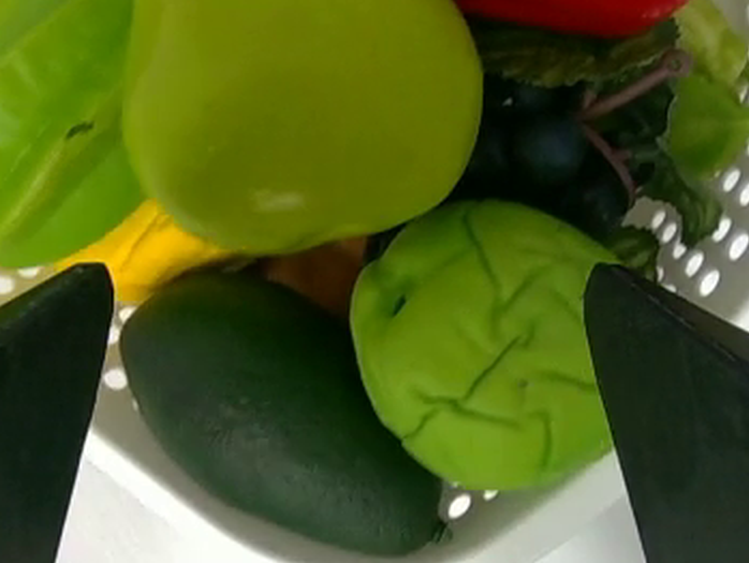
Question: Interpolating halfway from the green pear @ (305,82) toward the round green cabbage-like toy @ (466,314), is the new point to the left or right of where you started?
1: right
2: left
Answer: 1

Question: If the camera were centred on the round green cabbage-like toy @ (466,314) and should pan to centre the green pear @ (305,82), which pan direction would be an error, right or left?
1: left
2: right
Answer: 2

